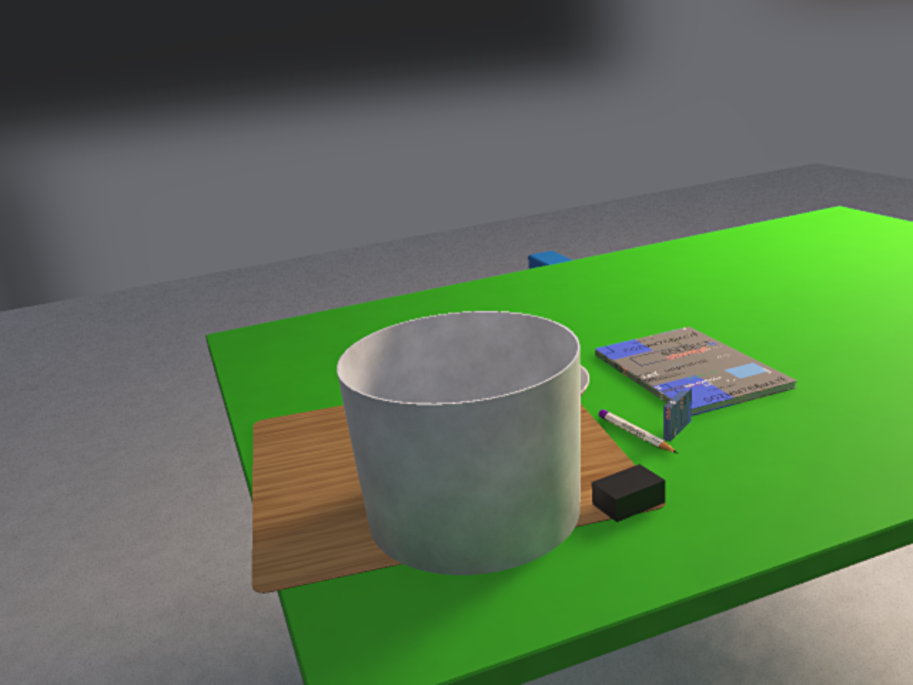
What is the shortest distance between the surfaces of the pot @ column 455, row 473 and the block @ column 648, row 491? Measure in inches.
0.4 inches
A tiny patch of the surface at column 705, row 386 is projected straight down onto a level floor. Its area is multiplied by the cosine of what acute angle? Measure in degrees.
0 deg
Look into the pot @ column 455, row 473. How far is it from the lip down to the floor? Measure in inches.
6.7 inches
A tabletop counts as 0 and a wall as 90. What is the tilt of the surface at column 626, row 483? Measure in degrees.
0 deg
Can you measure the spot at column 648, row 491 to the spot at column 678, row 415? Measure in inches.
6.5 inches
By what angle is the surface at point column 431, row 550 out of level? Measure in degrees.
87 deg
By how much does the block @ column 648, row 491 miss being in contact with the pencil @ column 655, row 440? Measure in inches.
2.9 inches
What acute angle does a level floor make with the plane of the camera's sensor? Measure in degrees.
69 deg
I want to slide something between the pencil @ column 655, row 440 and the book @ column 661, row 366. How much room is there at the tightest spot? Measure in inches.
2.8 inches
